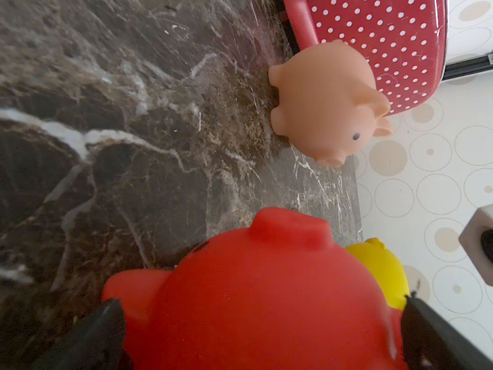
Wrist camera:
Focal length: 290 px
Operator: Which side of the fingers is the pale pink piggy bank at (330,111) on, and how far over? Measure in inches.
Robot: 2.6 inches right, roughly.
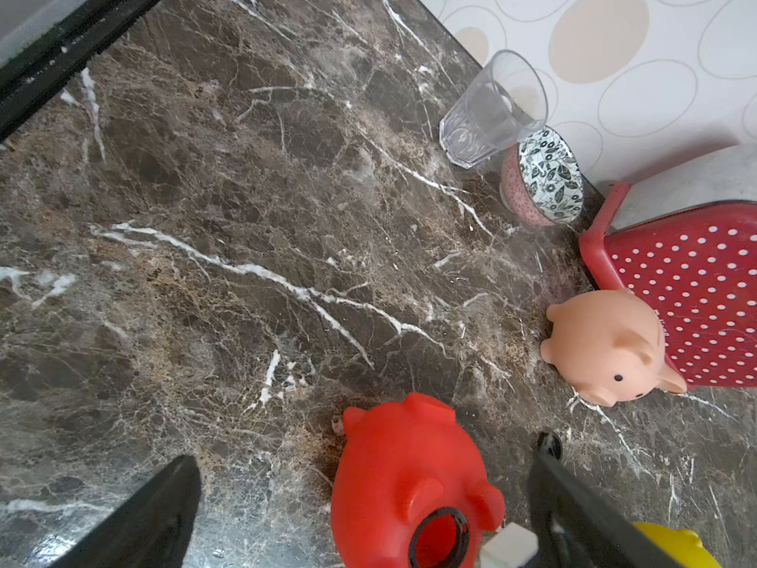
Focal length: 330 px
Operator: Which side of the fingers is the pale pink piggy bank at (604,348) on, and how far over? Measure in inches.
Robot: 9.7 inches right, roughly.
